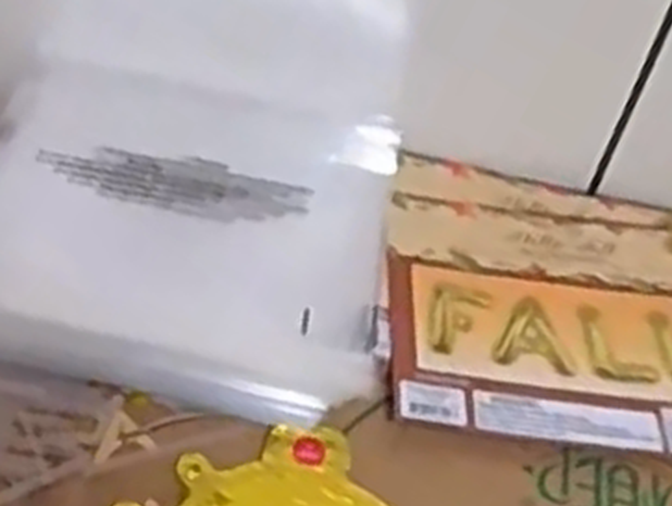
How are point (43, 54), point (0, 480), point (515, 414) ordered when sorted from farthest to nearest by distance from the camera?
point (43, 54)
point (515, 414)
point (0, 480)

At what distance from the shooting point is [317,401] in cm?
55.9

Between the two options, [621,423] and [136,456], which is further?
[621,423]

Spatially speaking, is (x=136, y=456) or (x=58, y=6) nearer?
(x=136, y=456)

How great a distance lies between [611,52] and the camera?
705 millimetres

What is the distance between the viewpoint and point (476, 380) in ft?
1.939

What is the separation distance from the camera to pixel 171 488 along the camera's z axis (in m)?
0.523

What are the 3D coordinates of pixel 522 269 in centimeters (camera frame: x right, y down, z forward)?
(10.0, 1.0, 66.0)

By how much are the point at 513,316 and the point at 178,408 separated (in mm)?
188

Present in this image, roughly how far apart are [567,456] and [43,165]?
307mm

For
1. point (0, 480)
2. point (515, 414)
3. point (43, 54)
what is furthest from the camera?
point (43, 54)

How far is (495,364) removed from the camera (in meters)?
0.603

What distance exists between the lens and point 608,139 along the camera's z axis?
71.0 cm

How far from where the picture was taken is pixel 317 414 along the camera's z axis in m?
0.557

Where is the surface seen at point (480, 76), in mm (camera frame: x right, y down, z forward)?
(82, -100, 706)

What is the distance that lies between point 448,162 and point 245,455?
0.252 metres

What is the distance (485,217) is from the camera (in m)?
0.684

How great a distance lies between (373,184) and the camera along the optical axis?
67.4 cm

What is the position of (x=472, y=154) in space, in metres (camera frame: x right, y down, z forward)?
(0.079, -0.057, 0.719)

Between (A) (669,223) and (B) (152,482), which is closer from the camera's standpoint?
(B) (152,482)

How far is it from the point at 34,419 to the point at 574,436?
0.849 feet

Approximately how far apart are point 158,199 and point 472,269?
173 millimetres

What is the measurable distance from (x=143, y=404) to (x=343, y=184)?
18.4cm
